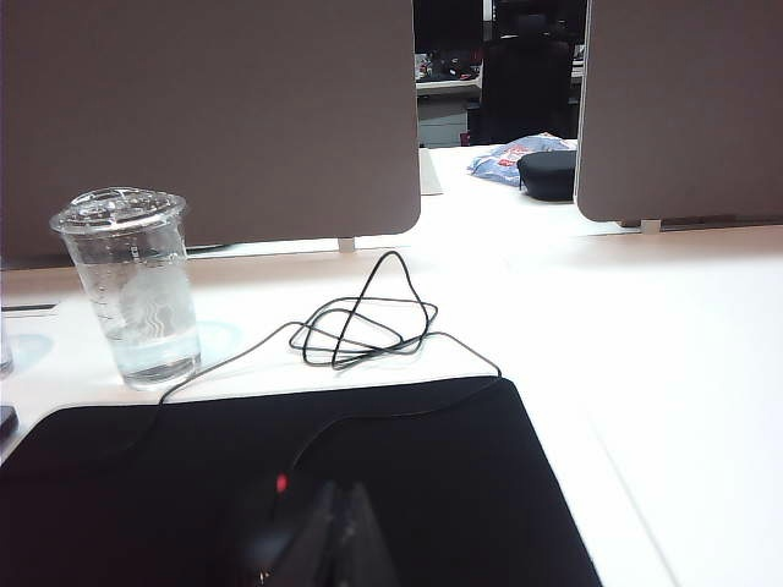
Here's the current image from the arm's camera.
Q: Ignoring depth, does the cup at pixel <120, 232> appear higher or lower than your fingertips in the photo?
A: Higher
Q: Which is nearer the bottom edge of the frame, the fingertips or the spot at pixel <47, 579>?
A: The spot at pixel <47, 579>
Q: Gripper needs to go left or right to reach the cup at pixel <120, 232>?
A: Left
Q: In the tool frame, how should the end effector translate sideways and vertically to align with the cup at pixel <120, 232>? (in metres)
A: 0.196 m left and 0.091 m down
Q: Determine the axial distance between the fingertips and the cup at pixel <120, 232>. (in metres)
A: 0.296 m
